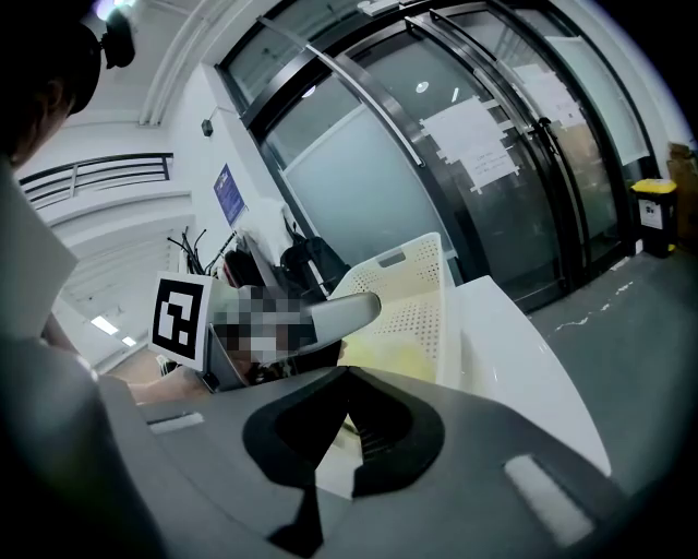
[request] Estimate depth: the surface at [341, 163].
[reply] about 106.8 cm
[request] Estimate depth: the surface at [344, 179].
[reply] about 110.8 cm
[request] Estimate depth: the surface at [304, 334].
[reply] about 11.5 cm
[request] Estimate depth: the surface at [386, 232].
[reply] about 114.1 cm
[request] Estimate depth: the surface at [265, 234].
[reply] about 87.9 cm
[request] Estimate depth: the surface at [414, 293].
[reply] about 41.2 cm
